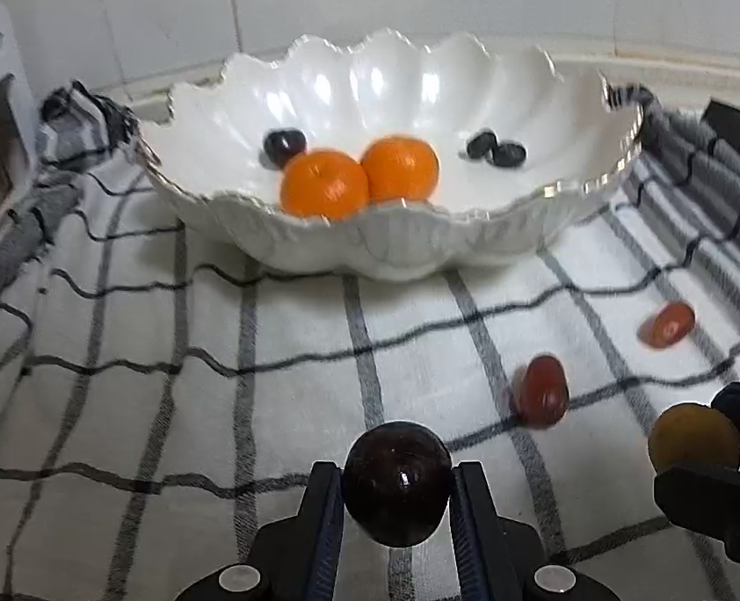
How far is the point at [184, 51] from me, looking through this camera? Answer: 0.399 metres
What's the depth of the point at [712, 314] in this frame? Answer: 0.234 metres
Depth check: which is nearer the camera, the point at [490, 464] or the point at [353, 589]? Answer: the point at [353, 589]
How far from the camera would you say the point at [13, 452] is? Answer: 0.198 metres
